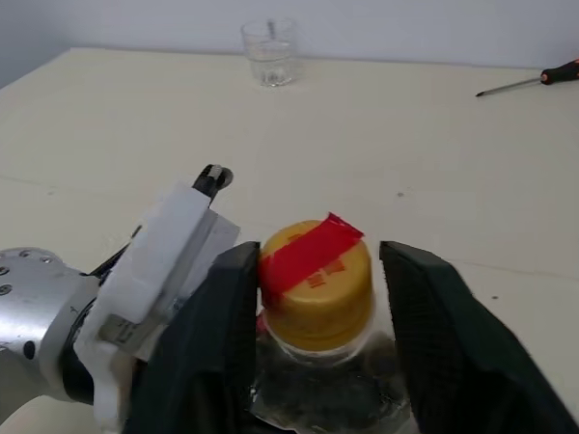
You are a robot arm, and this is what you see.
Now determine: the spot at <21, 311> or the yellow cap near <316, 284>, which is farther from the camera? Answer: the spot at <21, 311>
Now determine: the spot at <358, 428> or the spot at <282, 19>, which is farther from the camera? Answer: the spot at <282, 19>
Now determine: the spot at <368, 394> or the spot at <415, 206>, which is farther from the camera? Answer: the spot at <415, 206>
